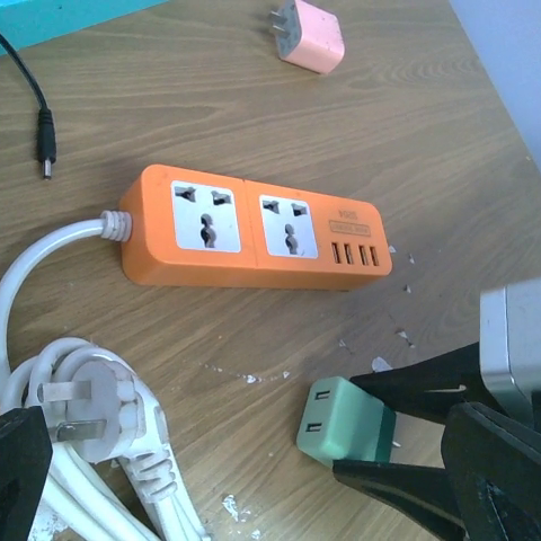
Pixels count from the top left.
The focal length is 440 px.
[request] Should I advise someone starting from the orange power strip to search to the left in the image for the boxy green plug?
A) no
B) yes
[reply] A
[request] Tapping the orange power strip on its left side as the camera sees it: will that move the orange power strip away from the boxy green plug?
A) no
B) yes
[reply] A
